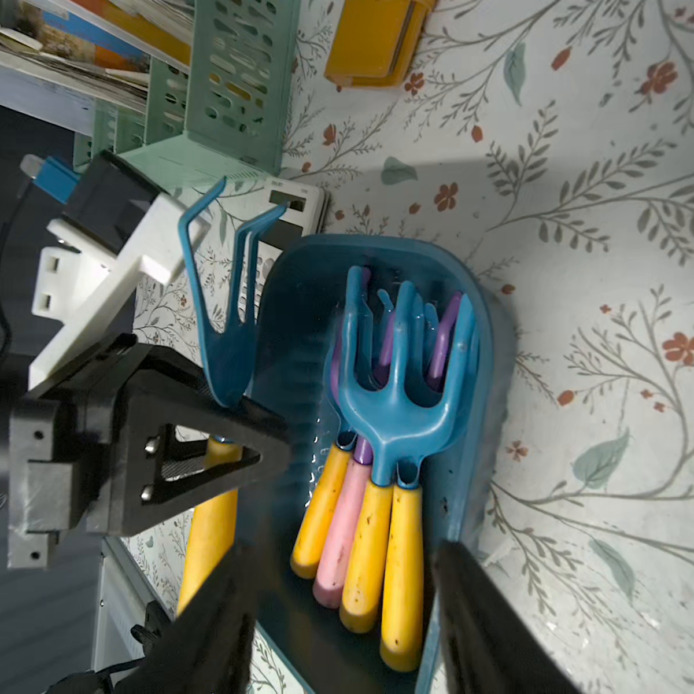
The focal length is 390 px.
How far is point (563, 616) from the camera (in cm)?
19.9
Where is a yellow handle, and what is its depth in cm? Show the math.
Pixel: (323, 502)
Opposite edges: (300, 576), (338, 448)
Apparent size = √((338 − 300)² + (576 − 448)²) = 134 px
Actual size ≈ 9.5 cm
Distance = focal length × actual size / apparent size = 390 × 9.5 / 134 = 27.6 cm
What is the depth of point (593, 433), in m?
0.19
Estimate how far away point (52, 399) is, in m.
0.14
